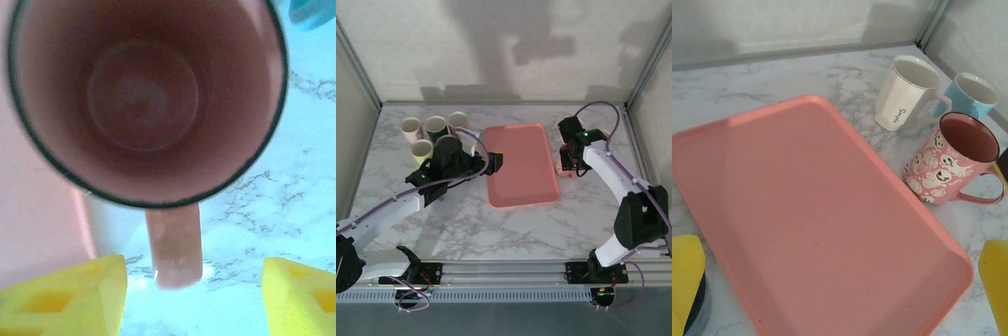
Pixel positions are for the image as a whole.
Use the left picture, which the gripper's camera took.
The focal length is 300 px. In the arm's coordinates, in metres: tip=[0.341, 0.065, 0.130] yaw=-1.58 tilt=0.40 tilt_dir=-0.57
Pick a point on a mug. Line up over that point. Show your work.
Mug: at (147, 84)
Going straight down, the gripper lands at: (157, 190)
Gap right in the picture ≈ -0.007 m
Gap up in the picture ≈ 0.073 m
Picture right, in the arm's axes = (cos(yaw), sin(yaw)) = (cos(-1.58), sin(-1.58)) = (-0.009, -1.000)
Picture up, in the arm's axes = (-sin(yaw), cos(yaw)) = (1.000, -0.009)
Move = gap right × picture right + gap up × picture up = -0.007 × (-0.009, -1.000) + 0.073 × (1.000, -0.009) = (0.073, 0.006) m
New position = tip + move = (0.341, 0.065) + (0.073, 0.006) = (0.414, 0.071) m
Distance to move = √(0.073² + 0.006²) = 0.073 m
Already lined up (within 0.02 m)? 0.073 ≥ 0.02, so no
